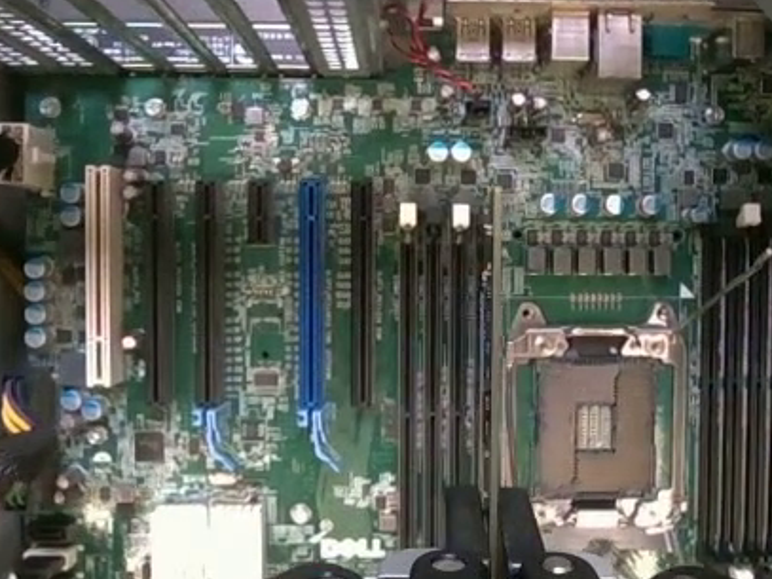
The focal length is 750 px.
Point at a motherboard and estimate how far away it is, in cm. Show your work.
Pixel: (260, 373)
Edges: (33, 369), (770, 303)
Apparent span = √((770 − 33)² + (369 − 303)²) = 740 px
Real span ≈ 30.3 cm
Distance from the camera = focal length × real span ÷ apparent span = 750 × 30.3 ÷ 740 = 30.7 cm
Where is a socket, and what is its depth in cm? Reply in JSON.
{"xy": [592, 429], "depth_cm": 30.9}
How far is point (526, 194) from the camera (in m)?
0.308
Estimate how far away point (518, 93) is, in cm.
29.5
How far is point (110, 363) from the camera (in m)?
0.289
